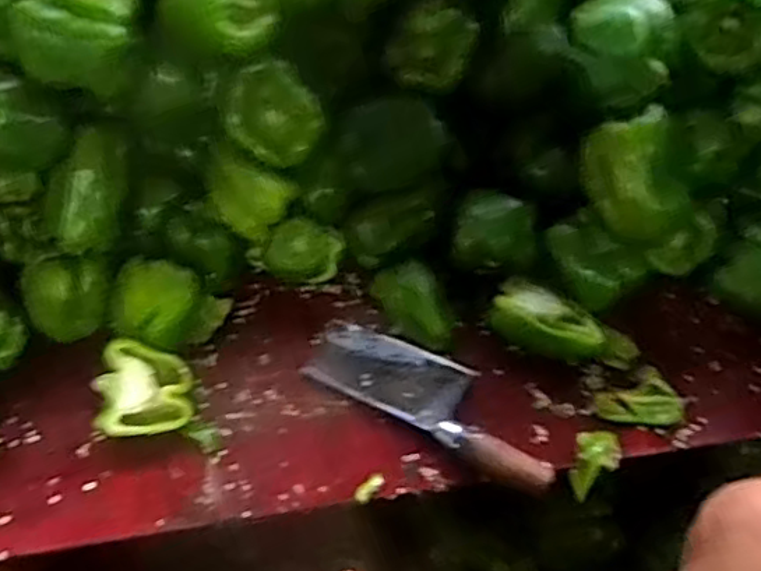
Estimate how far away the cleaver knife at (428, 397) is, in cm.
62.8
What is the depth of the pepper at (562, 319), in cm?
63.3
